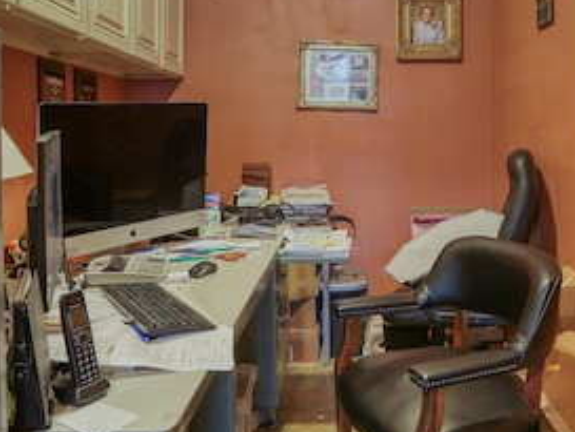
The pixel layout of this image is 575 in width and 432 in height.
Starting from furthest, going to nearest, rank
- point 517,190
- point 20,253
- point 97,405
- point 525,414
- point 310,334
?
point 310,334 > point 517,190 > point 20,253 > point 525,414 > point 97,405

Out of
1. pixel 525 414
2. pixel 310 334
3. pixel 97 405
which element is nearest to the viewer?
pixel 97 405

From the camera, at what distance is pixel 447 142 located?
3.12 m

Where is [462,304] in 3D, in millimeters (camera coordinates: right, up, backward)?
(614, -293, -1911)

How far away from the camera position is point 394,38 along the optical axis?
3.04m

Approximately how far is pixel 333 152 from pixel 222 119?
2.22ft

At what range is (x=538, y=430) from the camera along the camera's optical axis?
1593mm

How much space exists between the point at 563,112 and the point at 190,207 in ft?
5.13

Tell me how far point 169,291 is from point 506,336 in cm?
107

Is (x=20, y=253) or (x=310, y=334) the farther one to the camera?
(x=310, y=334)

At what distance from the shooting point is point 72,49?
7.52ft

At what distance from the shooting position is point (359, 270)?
3.09 m

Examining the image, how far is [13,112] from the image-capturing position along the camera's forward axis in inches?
88.1

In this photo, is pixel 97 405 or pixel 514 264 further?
pixel 514 264

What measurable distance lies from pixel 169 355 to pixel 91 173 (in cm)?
81

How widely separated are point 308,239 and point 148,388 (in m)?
1.51

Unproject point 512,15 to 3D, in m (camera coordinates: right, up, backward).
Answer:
(1.17, 1.04, -2.63)

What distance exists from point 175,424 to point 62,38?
1.54 meters

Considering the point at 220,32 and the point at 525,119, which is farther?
the point at 220,32

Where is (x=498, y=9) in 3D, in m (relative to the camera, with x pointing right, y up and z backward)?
(1.19, 1.16, -2.84)

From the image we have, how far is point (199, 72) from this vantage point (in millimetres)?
3206

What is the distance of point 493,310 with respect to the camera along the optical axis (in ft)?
5.89

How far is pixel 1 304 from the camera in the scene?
101cm
